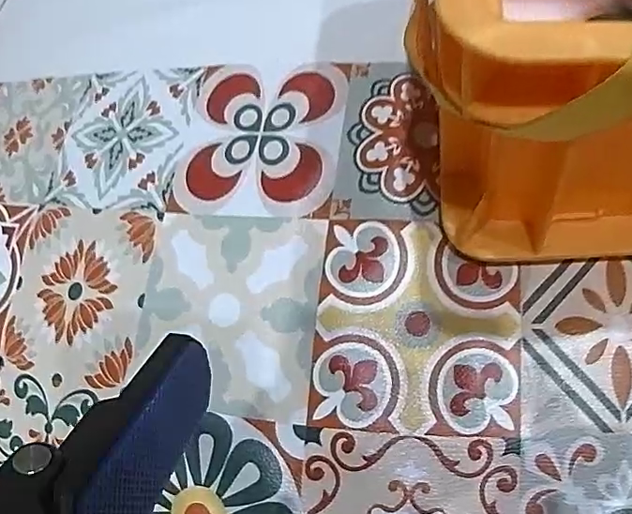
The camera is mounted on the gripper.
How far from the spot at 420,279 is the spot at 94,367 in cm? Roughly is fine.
about 17 centimetres

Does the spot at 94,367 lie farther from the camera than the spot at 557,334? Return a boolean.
true

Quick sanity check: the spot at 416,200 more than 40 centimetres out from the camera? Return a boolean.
false

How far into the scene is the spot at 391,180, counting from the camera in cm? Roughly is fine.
about 29 centimetres

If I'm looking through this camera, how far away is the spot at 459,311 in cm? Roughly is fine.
about 25 centimetres

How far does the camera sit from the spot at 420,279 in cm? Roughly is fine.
about 26 centimetres

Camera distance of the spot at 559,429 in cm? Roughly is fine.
about 22 centimetres

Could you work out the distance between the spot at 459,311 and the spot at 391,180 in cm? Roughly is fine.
about 8 centimetres

